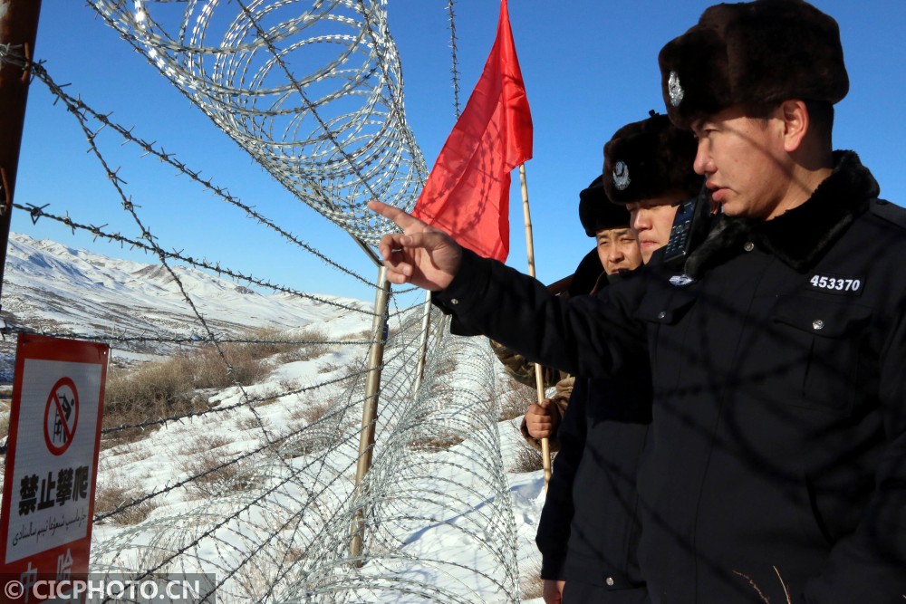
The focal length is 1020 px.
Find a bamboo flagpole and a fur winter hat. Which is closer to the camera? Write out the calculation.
Bamboo flagpole: at (530, 273), depth ≈ 345.8 cm
Fur winter hat: at (650, 161), depth ≈ 242.6 cm
Comparison: 242.6 < 345.8
Answer: fur winter hat
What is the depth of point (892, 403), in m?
1.757
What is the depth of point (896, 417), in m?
1.754
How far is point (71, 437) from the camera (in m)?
1.934
